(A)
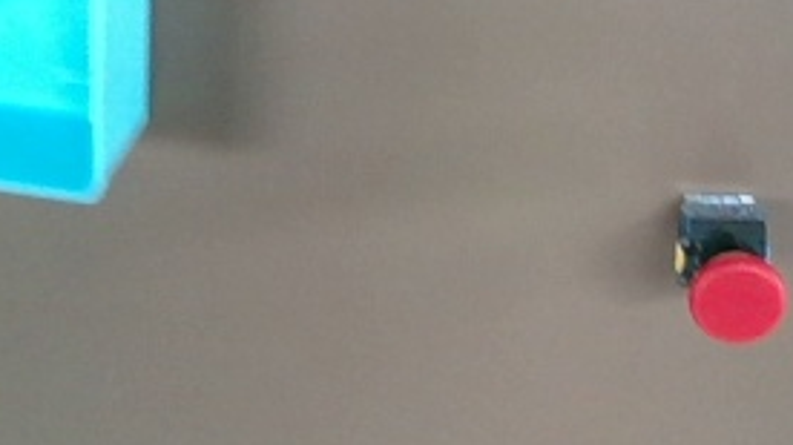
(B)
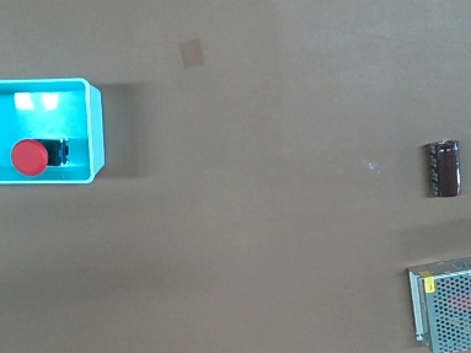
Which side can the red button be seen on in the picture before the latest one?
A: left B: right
B
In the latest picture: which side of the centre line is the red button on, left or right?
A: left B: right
A
